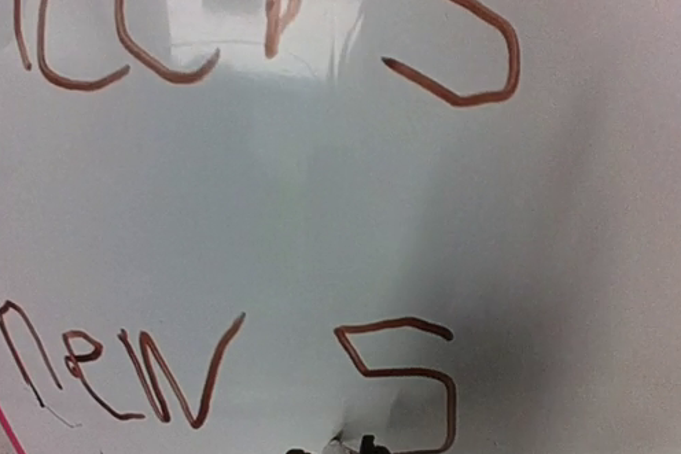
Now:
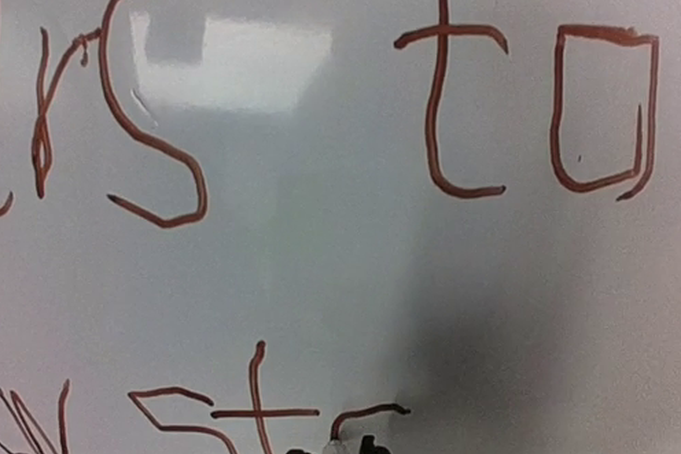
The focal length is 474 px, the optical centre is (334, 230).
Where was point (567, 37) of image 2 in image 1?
out of view
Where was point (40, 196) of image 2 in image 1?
[269, 56]
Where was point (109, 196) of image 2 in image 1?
[384, 60]
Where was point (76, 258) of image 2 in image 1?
[310, 142]
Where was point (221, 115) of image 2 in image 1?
out of view
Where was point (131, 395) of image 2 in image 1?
[338, 331]
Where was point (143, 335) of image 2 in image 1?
[386, 248]
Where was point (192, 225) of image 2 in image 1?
[494, 106]
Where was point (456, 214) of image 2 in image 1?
out of view
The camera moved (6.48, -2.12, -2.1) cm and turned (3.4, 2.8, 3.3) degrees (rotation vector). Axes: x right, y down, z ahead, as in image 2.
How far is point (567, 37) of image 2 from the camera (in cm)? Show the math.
Same point in image 1: out of view, so can't triangulate
Estimated depth ≈ 9.6 cm
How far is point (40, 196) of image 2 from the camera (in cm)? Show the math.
Same point in image 1: (269, 56)
Lens distortion: too large to triangulate
Estimated depth ≈ 12.0 cm
